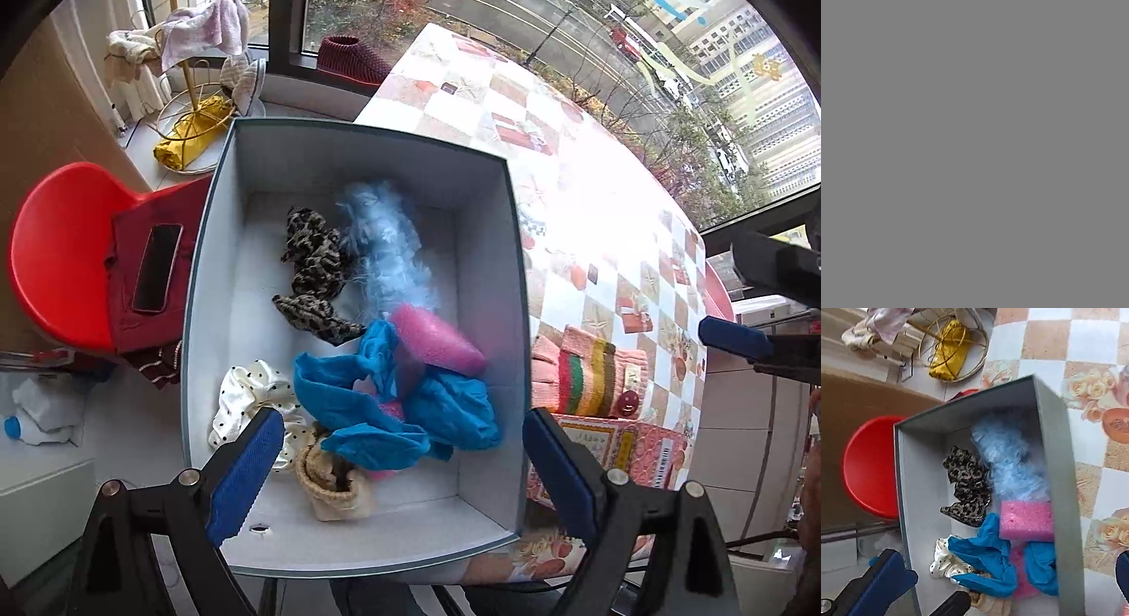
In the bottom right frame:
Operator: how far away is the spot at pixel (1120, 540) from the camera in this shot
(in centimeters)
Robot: 25.1
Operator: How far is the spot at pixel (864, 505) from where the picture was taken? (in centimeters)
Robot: 64.5
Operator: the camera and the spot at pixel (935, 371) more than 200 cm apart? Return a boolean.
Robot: False
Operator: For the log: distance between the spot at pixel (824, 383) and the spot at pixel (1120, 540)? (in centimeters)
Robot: 86.2
